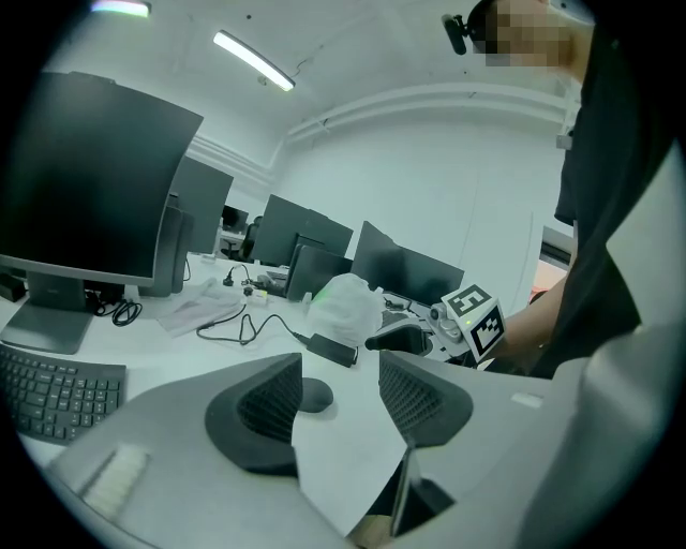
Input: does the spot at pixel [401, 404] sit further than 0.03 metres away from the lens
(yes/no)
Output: Yes.
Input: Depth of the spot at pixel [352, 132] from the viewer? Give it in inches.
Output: Roughly 82.6 inches.
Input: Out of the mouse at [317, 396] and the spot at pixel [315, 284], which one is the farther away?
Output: The spot at pixel [315, 284], it's more distant.
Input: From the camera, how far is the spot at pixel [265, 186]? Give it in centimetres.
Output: Looks like 313.7 centimetres.
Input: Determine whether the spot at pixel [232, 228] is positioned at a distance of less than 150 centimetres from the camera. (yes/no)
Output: No.
